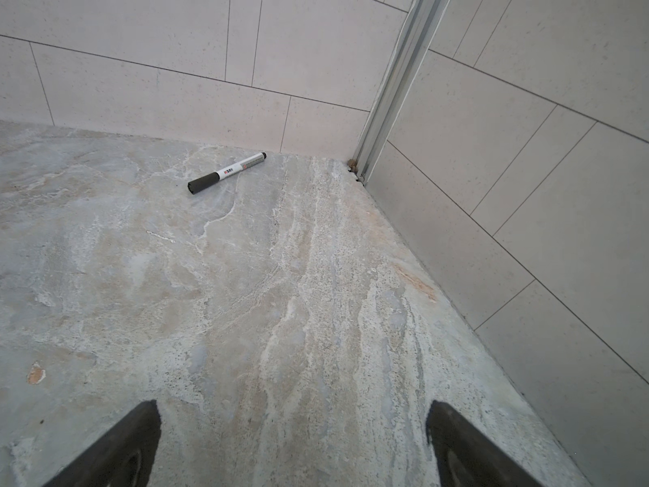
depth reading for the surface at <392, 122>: 465 millimeters
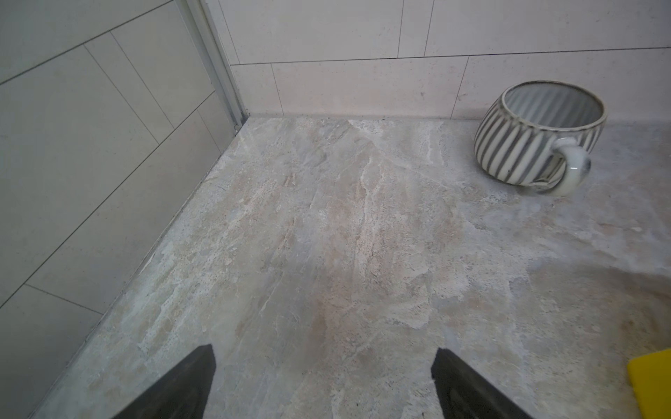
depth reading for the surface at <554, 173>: 226 millimeters
